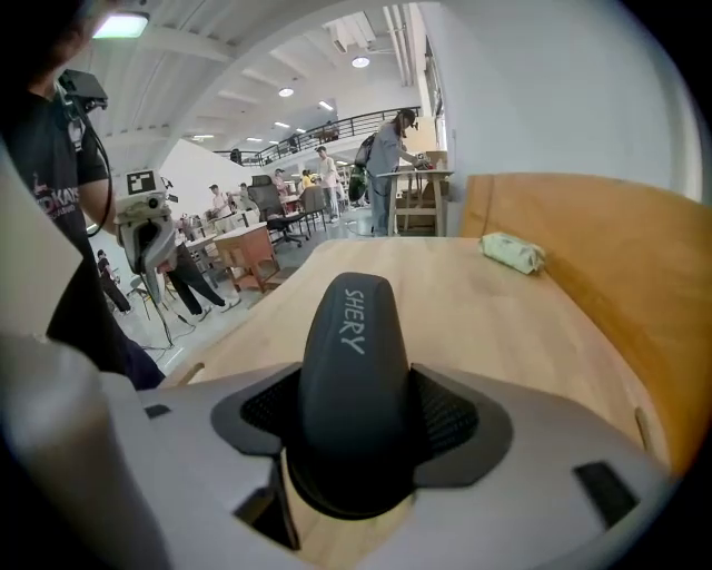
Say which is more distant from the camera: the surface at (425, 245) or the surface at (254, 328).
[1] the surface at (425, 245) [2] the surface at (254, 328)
[1]
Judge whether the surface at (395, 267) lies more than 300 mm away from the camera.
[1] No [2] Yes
[2]
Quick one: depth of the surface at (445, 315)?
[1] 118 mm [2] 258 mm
[2]
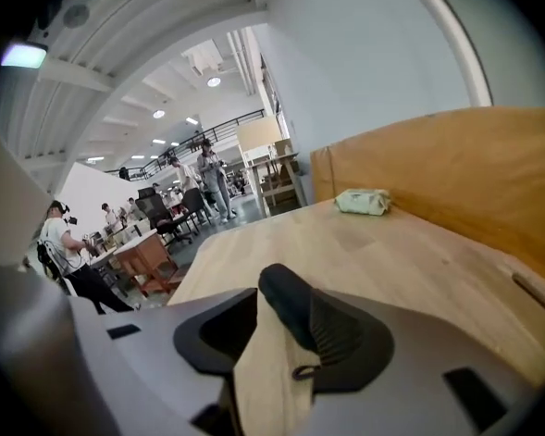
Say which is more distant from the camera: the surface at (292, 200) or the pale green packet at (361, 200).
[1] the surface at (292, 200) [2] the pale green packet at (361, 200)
[1]
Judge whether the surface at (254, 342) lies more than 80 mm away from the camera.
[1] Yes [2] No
[1]
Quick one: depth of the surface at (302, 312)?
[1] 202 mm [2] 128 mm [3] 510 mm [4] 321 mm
[2]
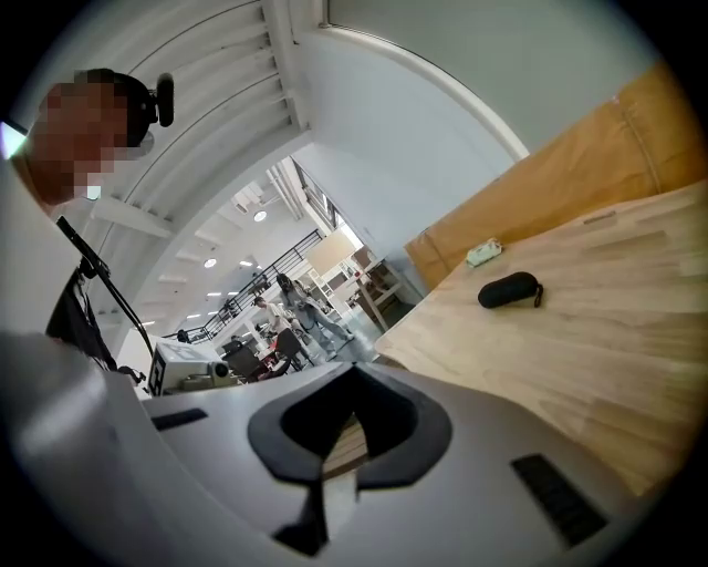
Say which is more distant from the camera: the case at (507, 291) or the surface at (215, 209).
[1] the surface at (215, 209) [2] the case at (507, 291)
[1]
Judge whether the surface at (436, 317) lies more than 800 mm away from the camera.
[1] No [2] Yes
[1]
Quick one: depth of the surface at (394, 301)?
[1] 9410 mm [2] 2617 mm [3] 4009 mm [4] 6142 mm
[2]
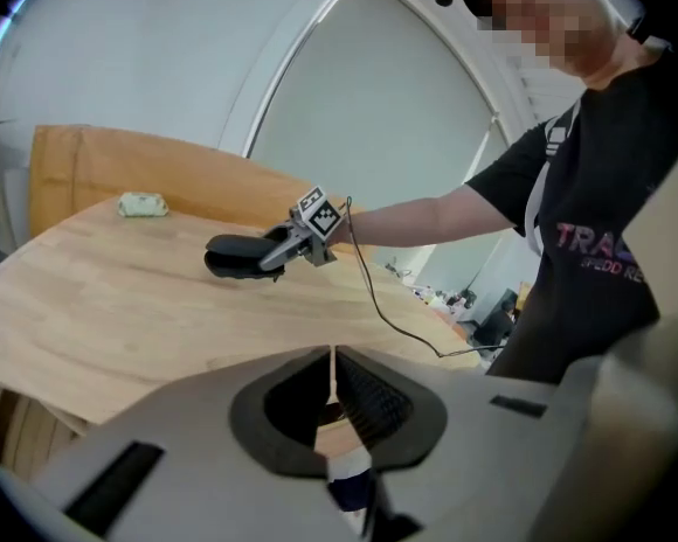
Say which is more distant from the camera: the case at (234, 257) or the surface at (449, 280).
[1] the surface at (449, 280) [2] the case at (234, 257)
[1]
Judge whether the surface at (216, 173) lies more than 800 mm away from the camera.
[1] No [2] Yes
[1]
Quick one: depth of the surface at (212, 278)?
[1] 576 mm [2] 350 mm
[2]
